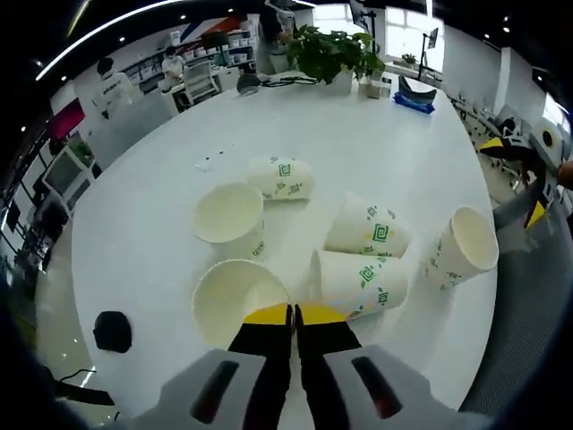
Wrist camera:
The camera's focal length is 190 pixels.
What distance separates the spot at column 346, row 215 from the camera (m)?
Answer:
0.173
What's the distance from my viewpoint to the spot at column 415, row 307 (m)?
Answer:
0.163
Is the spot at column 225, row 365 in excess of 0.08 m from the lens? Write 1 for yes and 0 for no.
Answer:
0
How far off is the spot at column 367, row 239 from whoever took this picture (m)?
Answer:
0.172
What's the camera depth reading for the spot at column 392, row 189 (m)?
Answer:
0.278
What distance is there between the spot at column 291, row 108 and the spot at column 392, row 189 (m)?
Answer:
0.416
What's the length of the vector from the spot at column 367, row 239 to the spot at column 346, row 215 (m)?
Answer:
0.032
